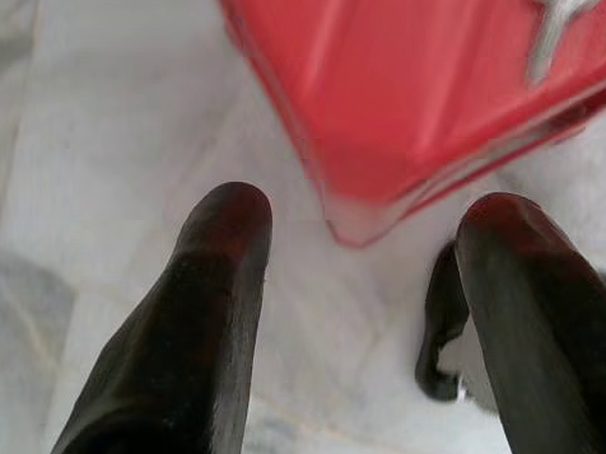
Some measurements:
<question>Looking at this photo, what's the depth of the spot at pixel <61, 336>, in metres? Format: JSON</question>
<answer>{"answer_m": 0.704}</answer>
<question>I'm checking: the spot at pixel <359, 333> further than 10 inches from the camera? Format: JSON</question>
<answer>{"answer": true}</answer>
